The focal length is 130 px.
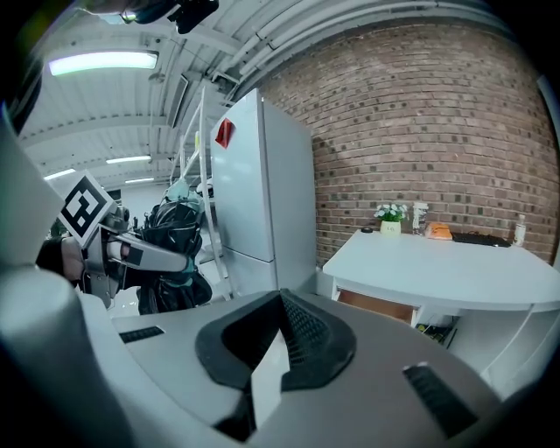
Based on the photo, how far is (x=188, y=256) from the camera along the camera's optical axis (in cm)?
16.4

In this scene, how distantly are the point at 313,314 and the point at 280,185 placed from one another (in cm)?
61.7

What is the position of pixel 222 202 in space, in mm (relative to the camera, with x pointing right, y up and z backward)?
(-363, 141, -767)

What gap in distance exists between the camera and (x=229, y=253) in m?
0.84

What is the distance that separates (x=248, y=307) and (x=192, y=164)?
54.92 inches

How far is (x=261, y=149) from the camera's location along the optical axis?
51.1 cm

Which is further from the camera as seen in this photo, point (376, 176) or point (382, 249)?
point (376, 176)

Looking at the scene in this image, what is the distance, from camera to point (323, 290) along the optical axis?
3.575 ft

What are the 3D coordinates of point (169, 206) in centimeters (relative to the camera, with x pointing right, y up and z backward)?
(-15.9, 2.7, -15.3)

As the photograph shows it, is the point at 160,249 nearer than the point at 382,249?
Yes

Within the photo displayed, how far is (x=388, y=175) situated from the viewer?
0.64 m

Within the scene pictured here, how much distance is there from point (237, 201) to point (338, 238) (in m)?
0.75

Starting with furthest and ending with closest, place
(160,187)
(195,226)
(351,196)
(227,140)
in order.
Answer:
(160,187) → (351,196) → (227,140) → (195,226)

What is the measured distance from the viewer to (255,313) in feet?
0.24

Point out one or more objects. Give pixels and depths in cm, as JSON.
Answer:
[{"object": "umbrella", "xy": [175, 236], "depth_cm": 15.1}]

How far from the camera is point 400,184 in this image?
0.61 meters

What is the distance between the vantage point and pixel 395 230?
606mm

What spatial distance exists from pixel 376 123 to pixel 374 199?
49.1 centimetres
